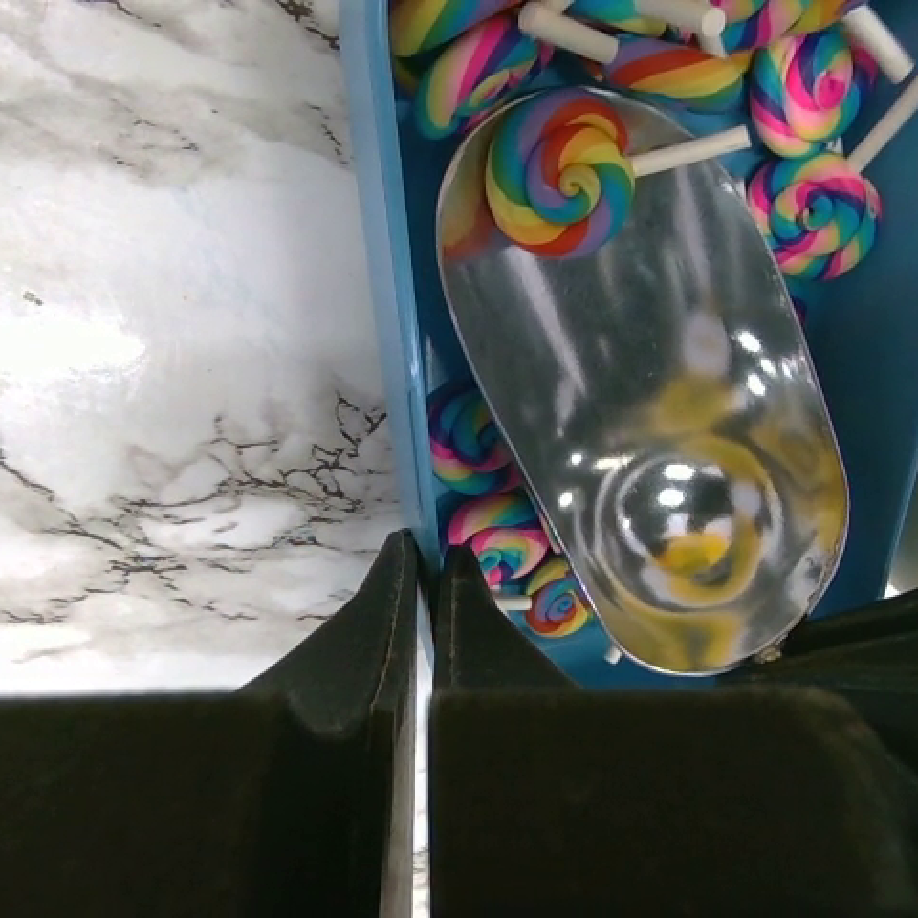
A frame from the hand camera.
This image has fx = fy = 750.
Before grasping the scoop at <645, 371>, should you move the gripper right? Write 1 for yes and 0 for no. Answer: 1
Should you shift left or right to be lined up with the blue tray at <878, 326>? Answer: right
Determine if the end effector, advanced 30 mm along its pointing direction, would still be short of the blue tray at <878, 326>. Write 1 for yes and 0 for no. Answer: 1
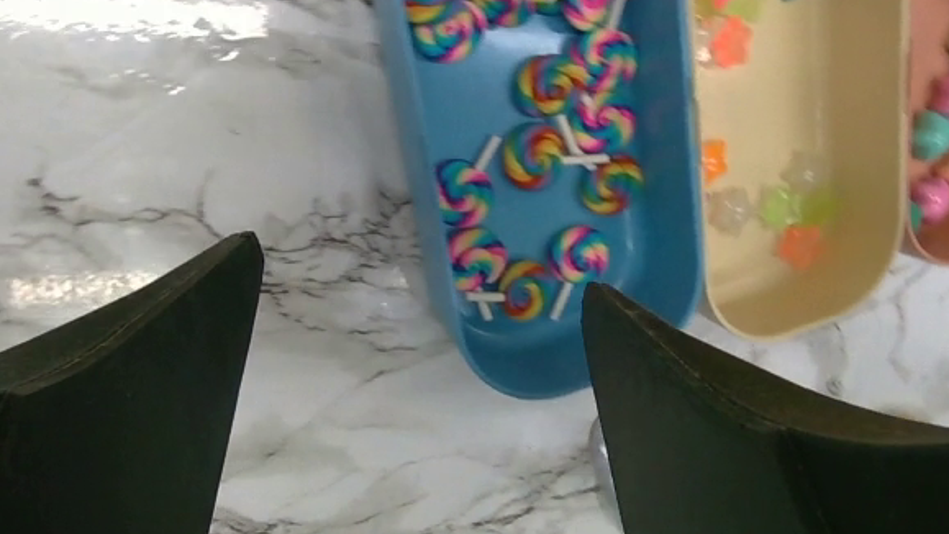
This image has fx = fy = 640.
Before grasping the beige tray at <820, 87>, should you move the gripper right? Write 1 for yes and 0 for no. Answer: 1
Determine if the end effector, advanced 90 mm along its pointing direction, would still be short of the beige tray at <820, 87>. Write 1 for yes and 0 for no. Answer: 1
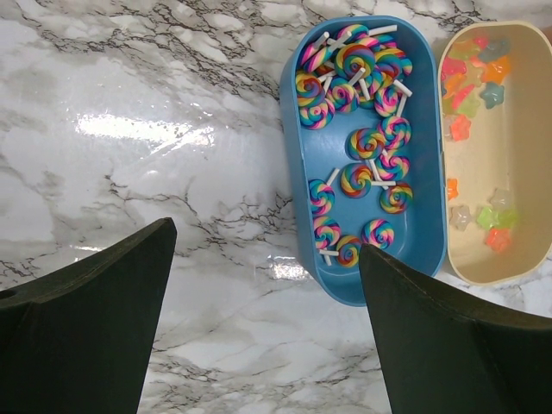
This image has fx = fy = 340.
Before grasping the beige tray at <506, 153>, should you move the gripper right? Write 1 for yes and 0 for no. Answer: 1
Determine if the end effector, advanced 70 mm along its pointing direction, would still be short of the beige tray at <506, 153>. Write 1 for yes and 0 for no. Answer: 1
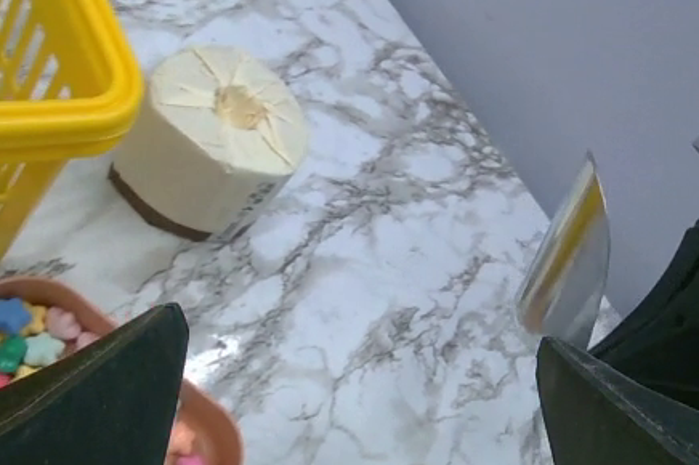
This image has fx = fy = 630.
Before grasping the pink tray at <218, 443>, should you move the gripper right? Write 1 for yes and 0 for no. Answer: 0
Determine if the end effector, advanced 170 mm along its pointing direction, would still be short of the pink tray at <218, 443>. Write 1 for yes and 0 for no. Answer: 0
